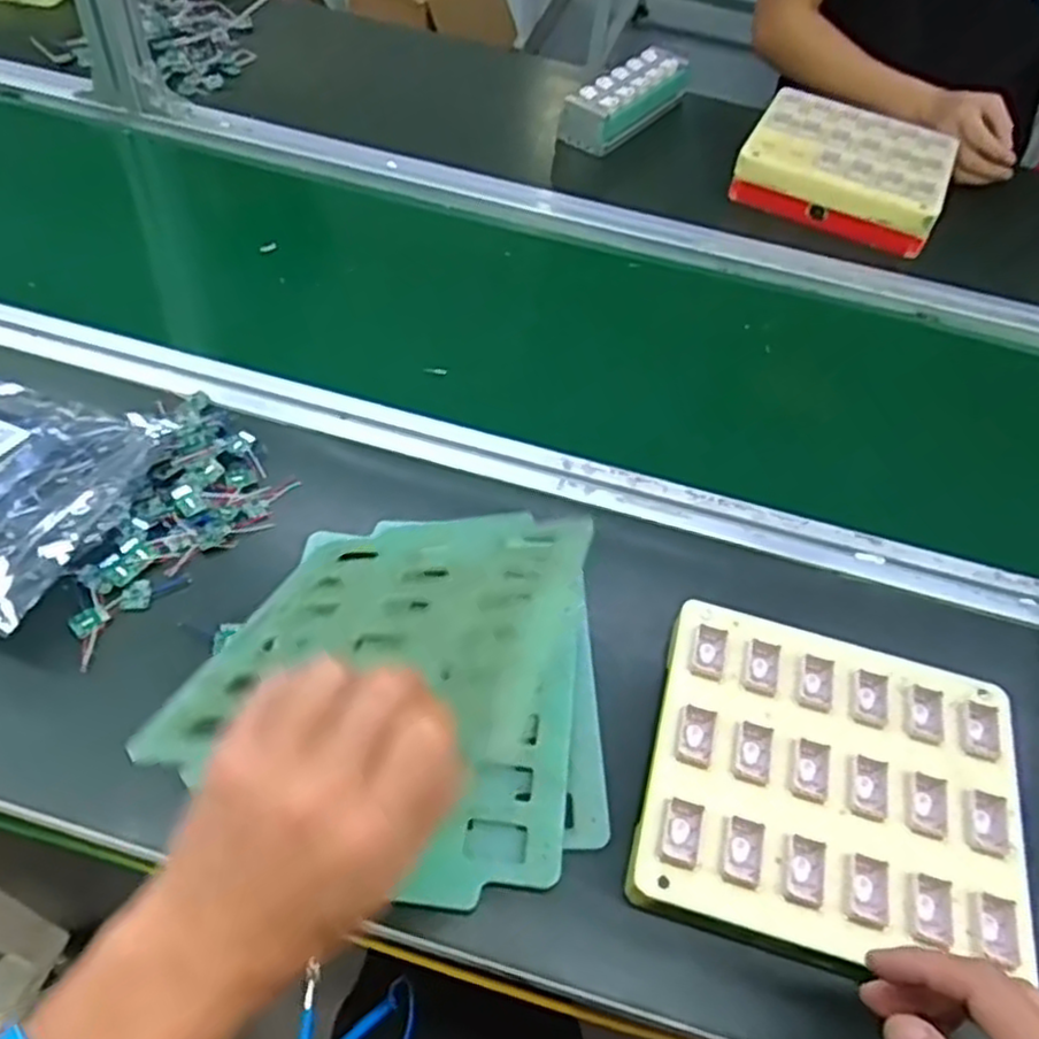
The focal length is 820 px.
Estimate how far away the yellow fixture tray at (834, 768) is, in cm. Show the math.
Opposite edges: (648, 765), (1028, 871)
True size ≈ 21.5 cm
Size in pixels = √((1028 − 648)² + (871 − 765)²) = 395 px
Distance from the camera = focal length × true size / size in pixels = 820 × 21.5 / 395 = 44.6 cm
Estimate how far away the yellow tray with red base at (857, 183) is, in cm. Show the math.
Opposite edges: (743, 143), (944, 204)
True size ≈ 22.0 cm
Size in pixels = √((944 − 743)² + (204 − 143)²) = 210 px
Distance from the camera = focal length × true size / size in pixels = 820 × 22.0 / 210 = 85.9 cm
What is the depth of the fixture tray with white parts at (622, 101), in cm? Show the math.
Opposite edges: (560, 141), (687, 60)
True size ≈ 17.0 cm
Size in pixels = √((687 − 560)² + (141 − 60)²) = 151 px
Distance from the camera = focal length × true size / size in pixels = 820 × 17.0 / 151 = 92.3 cm
